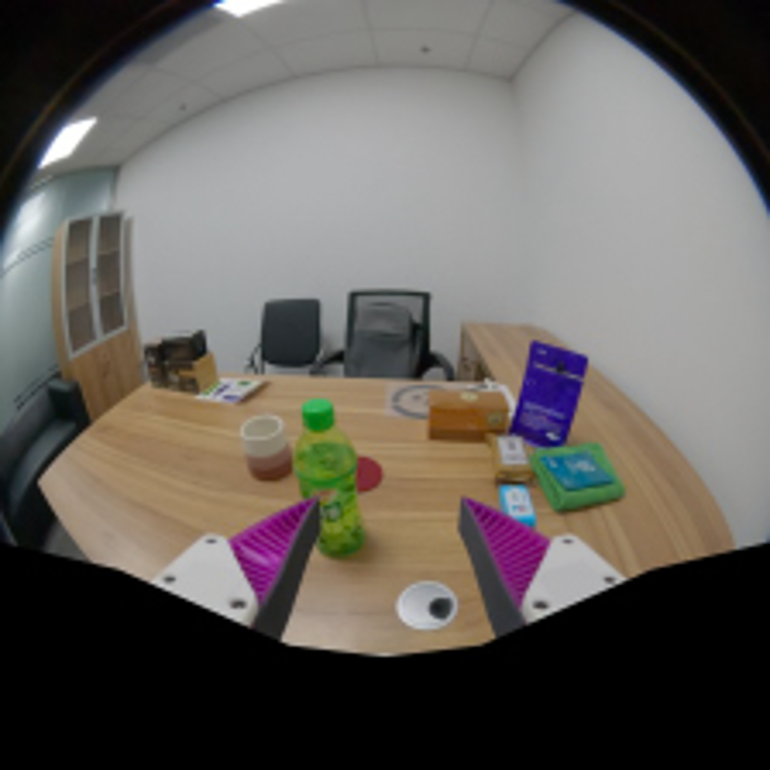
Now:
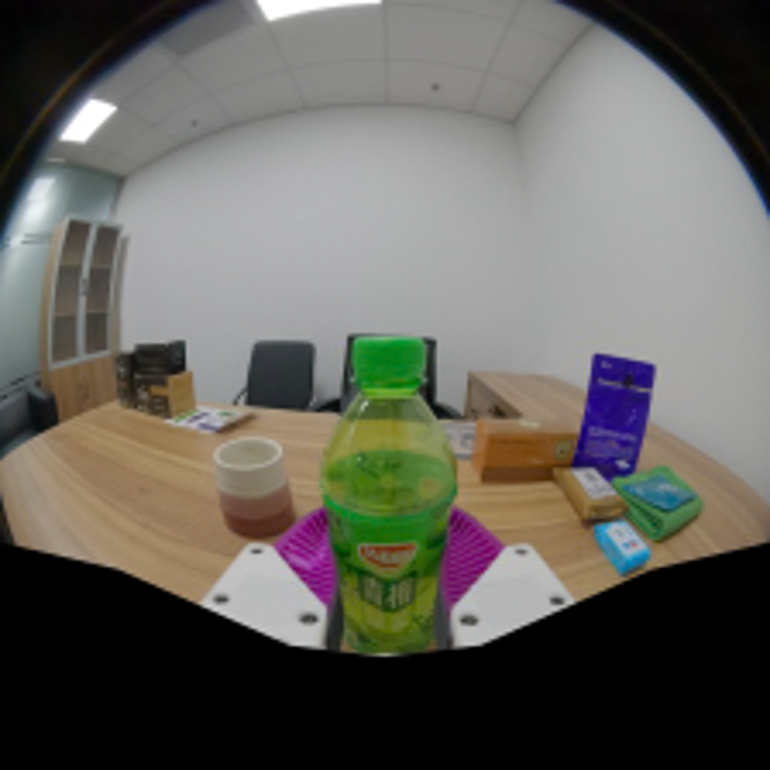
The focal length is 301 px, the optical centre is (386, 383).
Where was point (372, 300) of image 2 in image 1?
[372, 255]
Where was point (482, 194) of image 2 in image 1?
[477, 149]
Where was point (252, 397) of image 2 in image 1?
[266, 352]
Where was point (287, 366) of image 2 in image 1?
[295, 321]
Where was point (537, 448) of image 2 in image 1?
[472, 417]
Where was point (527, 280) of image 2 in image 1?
[523, 232]
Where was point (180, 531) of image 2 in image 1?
[221, 482]
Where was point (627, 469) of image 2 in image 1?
[557, 440]
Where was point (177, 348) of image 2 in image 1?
[198, 338]
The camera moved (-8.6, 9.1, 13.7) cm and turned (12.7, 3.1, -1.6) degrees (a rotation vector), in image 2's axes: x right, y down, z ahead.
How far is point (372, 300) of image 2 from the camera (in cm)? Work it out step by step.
In image 1: (372, 255)
Lens distortion: too large to triangulate
Estimated depth ~ 164.3 cm
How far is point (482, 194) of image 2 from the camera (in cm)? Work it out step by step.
In image 1: (477, 149)
Lens distortion: too large to triangulate
Estimated depth ~ 153.1 cm
